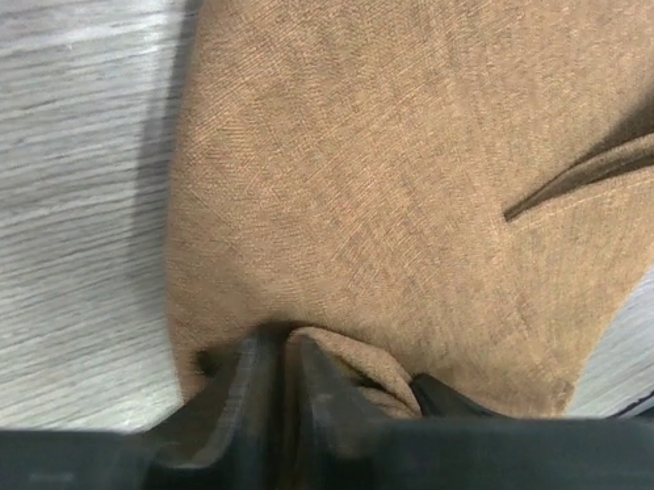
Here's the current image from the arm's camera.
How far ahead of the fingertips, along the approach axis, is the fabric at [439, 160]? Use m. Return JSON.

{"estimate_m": 0.060}

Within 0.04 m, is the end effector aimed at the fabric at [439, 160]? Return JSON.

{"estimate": false}

